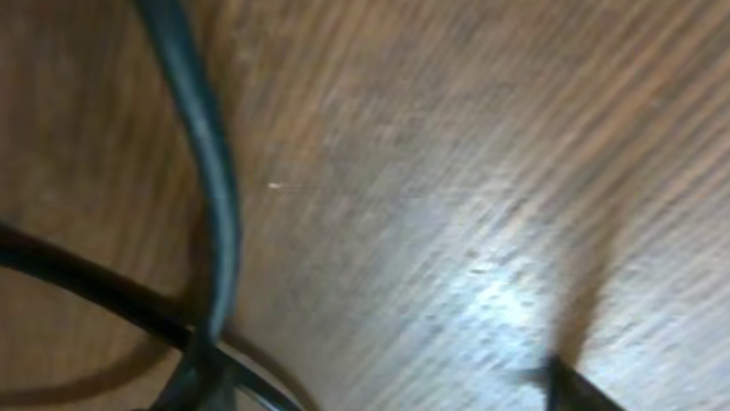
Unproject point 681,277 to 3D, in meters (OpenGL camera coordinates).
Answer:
(0.042, -0.010, -0.077)

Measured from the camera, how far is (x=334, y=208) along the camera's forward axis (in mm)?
79

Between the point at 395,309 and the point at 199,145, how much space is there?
0.038 meters

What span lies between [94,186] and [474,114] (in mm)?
53

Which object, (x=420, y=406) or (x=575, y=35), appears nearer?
(x=575, y=35)

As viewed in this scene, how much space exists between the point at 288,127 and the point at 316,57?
0.010 metres

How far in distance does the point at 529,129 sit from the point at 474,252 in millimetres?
21

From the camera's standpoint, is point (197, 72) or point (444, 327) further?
point (444, 327)

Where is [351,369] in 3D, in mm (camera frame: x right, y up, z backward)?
(-2, -28, -103)

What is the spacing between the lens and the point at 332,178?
0.249 ft

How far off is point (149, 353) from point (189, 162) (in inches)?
1.89

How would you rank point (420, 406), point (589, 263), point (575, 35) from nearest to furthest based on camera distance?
1. point (575, 35)
2. point (589, 263)
3. point (420, 406)

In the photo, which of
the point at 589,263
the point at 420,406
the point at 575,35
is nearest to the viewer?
the point at 575,35

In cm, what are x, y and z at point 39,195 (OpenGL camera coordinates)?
(-4.6, 0.2, -8.7)

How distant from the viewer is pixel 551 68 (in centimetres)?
6.1

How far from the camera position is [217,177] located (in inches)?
3.06

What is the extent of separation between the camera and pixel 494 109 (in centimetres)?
6.5

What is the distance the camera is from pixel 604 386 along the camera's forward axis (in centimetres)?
9.5

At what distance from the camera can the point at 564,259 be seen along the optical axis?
7.8 centimetres

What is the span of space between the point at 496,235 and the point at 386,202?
0.015 metres

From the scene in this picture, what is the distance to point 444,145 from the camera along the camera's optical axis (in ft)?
0.228

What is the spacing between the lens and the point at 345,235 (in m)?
0.082

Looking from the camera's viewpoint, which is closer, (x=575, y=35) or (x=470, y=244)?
(x=575, y=35)
